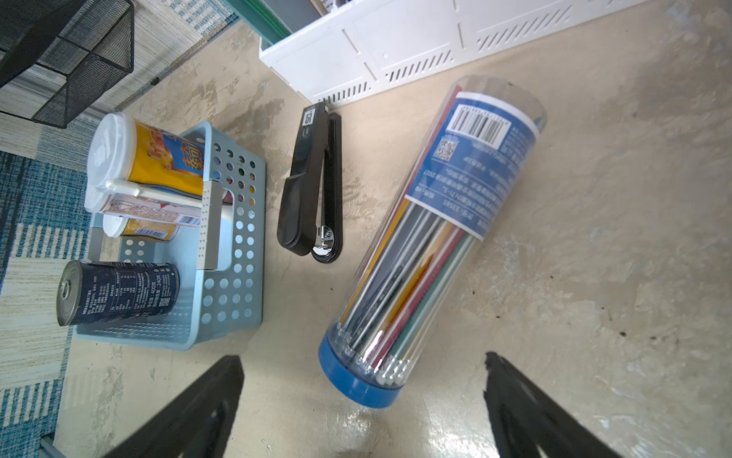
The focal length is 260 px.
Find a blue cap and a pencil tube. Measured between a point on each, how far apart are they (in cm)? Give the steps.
Blue cap: pixel (372, 396), depth: about 16.6 cm
Pencil tube: pixel (489, 123), depth: about 15.0 cm
Offset across the image: about 17.3 cm
Depth offset = 16.6 - 15.0 = 1.6 cm
Straight-line distance = sqrt(offset across the image^2 + depth offset^2) = sqrt(17.3^2 + 1.6^2) = 17.4 cm
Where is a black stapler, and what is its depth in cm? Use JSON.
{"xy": [303, 237], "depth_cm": 22.0}
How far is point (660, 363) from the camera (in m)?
0.147
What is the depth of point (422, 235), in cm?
16.9
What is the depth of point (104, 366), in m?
0.481
